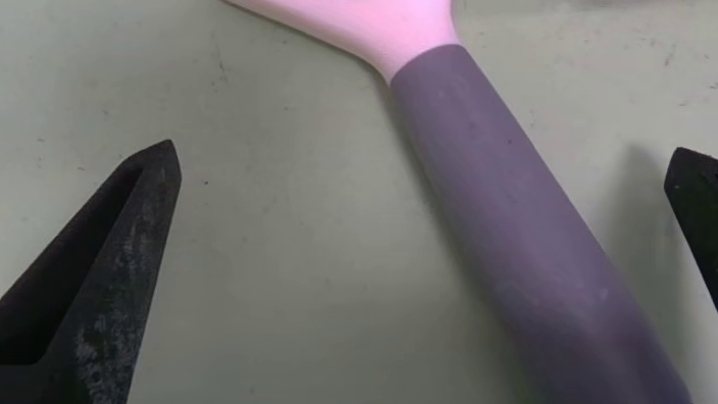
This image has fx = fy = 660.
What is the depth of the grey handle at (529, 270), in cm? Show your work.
Actual size: about 2.1 cm
Edge pixels: (489, 293), (592, 236)
Size in the image = sqrt((592 - 489)^2 + (293 - 236)^2) = 118 px
Distance from the camera = focal length * actual size / size in the image = 660 * 2.1 / 118 = 11.7 cm
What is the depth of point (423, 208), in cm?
13.7
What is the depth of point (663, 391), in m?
0.109
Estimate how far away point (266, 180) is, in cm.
14.2
